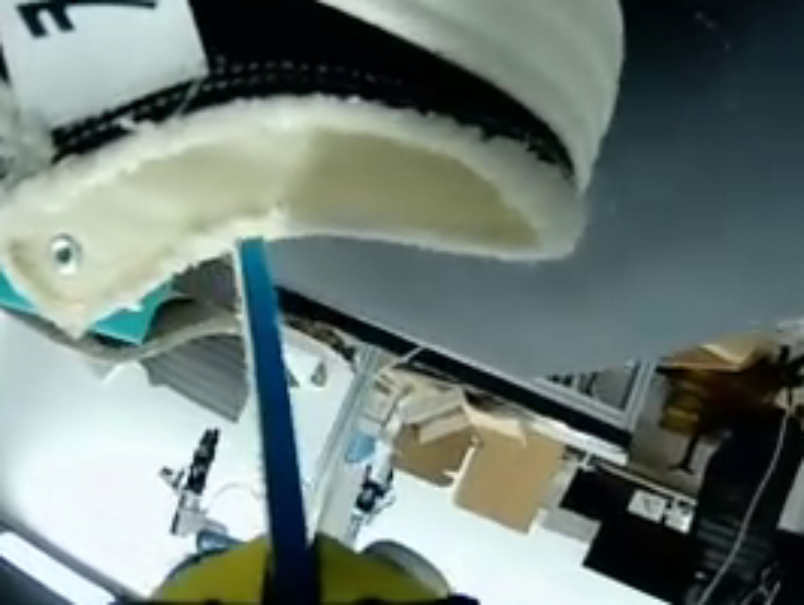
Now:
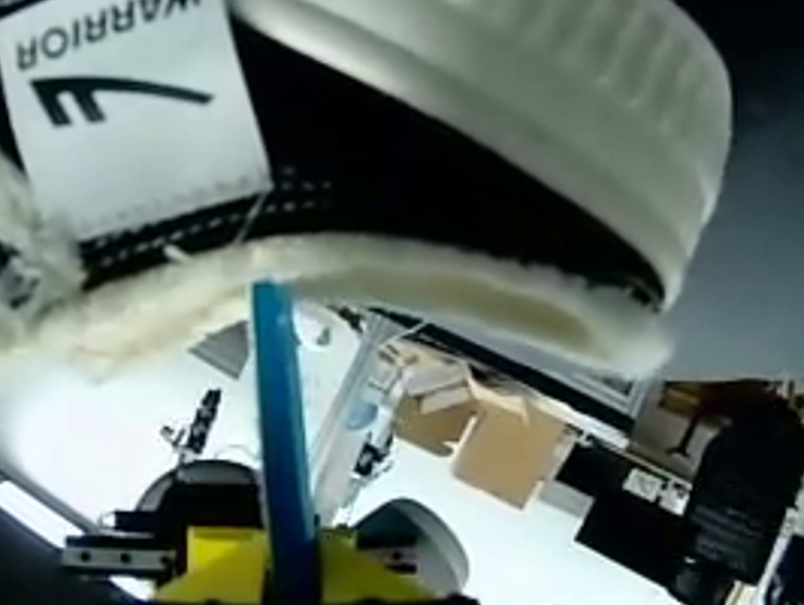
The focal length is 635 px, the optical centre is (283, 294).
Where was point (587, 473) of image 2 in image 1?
[591, 498]
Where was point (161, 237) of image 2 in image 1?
[118, 117]
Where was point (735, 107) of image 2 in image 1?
[625, 4]
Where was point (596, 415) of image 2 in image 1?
[593, 432]
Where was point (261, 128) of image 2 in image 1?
[198, 27]
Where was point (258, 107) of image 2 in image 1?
[195, 11]
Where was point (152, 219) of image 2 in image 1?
[110, 106]
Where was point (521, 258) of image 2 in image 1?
[419, 108]
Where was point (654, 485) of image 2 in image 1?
[659, 505]
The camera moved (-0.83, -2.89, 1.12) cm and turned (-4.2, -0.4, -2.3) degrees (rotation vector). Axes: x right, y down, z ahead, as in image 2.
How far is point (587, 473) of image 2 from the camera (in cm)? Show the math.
In image 1: (591, 498)
Lens distortion: too large to triangulate
Depth ≈ 275.0 cm
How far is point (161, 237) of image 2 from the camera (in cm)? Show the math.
In image 1: (118, 117)
Lens distortion: too large to triangulate
Depth ≈ 8.4 cm
